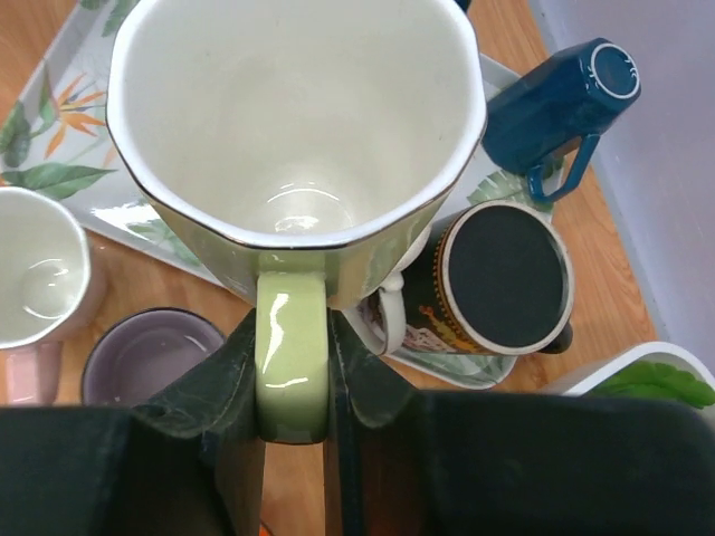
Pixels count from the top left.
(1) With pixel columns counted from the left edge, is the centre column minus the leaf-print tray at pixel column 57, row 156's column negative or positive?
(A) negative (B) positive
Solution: B
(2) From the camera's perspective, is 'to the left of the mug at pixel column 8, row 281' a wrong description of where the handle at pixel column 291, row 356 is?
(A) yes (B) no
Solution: A
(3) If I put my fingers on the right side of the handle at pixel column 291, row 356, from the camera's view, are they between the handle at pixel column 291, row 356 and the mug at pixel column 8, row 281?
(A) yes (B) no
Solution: B
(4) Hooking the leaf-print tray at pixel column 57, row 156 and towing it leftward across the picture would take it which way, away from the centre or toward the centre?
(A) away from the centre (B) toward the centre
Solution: A
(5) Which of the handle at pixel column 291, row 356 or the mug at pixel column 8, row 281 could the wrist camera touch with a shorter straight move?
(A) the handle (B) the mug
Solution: A
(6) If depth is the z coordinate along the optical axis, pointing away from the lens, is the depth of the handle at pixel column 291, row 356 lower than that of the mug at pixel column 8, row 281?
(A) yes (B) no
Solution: A
